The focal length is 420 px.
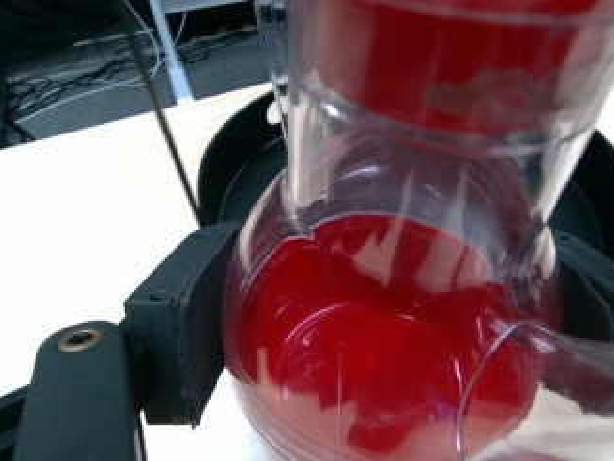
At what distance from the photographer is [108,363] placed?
0.207 feet

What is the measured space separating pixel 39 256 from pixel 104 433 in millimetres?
270

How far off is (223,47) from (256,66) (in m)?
0.289

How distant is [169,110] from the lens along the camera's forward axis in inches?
15.69

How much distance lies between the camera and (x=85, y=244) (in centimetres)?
28.2

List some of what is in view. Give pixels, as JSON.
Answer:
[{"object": "bulb", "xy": [386, 325]}]

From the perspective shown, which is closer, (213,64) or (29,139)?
(29,139)

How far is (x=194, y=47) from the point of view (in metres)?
2.075

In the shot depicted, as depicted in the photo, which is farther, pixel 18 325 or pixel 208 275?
pixel 18 325

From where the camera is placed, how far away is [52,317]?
0.795 feet

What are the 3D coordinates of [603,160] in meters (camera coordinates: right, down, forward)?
(0.183, -0.043, 0.241)

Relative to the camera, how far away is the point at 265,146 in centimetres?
33.5

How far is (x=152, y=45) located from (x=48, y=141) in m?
1.807

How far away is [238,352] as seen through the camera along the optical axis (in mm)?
84

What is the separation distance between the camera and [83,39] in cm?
201.3

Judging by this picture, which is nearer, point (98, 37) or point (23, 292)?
point (23, 292)

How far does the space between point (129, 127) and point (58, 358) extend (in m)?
0.355

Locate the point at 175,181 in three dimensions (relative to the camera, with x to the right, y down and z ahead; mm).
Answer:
(-98, -37, 322)
